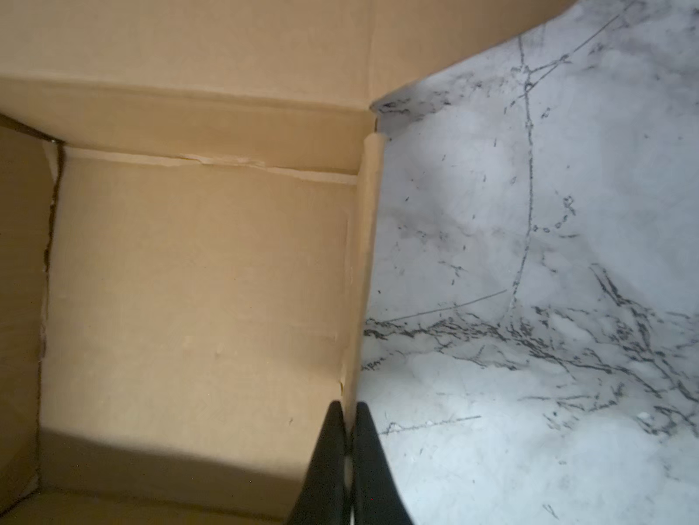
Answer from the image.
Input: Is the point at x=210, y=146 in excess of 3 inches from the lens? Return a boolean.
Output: True
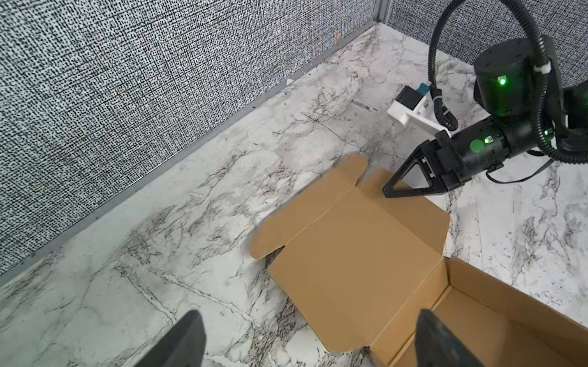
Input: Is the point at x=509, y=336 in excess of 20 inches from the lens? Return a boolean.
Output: False
